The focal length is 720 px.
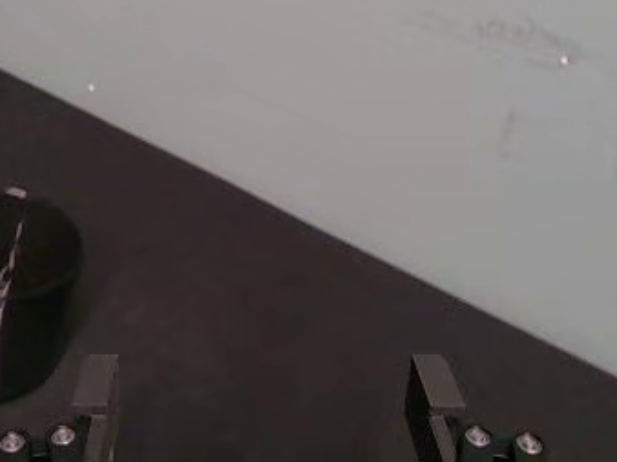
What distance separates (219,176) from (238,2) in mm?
117

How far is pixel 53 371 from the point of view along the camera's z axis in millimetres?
300

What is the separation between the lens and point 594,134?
394 mm

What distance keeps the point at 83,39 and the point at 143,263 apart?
0.597 ft

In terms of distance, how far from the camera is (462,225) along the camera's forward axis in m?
0.441

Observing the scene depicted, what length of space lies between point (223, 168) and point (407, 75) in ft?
0.453

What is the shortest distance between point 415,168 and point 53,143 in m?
0.223

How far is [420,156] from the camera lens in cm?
42.9

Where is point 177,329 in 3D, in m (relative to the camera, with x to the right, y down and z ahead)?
(-0.063, 0.047, 0.346)

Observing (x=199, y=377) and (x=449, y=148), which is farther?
(x=449, y=148)

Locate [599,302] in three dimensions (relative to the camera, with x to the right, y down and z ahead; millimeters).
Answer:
(167, 40, 436)

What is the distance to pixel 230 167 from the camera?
472 millimetres

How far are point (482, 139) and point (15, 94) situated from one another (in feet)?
0.997

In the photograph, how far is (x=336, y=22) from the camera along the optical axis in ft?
1.338

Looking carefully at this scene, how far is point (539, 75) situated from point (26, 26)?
33.4cm

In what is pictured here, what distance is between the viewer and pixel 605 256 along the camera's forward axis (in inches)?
16.67

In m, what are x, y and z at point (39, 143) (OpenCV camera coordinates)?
(-0.167, -0.054, 0.429)

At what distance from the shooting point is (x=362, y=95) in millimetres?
423

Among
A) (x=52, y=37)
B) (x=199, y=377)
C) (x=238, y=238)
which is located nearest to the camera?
(x=199, y=377)

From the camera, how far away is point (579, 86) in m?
0.385

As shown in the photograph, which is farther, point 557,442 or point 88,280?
point 557,442

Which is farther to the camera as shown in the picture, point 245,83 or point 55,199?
point 245,83

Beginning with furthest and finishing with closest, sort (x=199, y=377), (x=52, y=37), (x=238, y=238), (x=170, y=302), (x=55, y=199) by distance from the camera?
1. (x=52, y=37)
2. (x=238, y=238)
3. (x=55, y=199)
4. (x=170, y=302)
5. (x=199, y=377)
